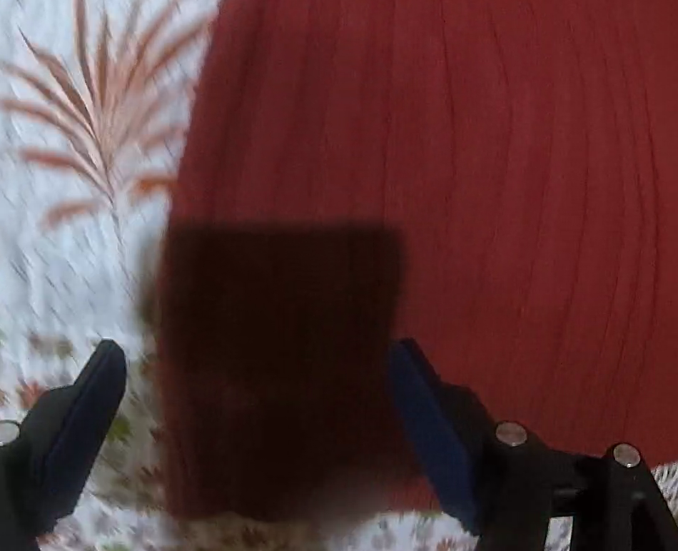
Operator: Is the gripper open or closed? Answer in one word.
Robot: Open
Operator: The spot at pixel (170, 178) or the point located at (504, 140): which one is nearer the camera? Answer in JSON.
Robot: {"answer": "spot at pixel (170, 178)"}
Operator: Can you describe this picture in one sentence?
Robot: A robot gripper hovers over a dark red ribbed cloth lying on a white fabric with a floral and leafy print, and a dark shadow falls across the cloth.
Operator: How distant is the spot at pixel (356, 13) from the point located at (504, 140)? Give it in cm. A rough figure will do. Answer in JSON.
Robot: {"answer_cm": 7}
Operator: Work out how far the spot at pixel (227, 237) is from the camera's viewpoint. Give it in cm. A rough figure will do. Answer in JSON.
Robot: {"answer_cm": 13}
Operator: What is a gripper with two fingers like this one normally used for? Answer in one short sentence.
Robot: It is used for grasping and picking up objects.
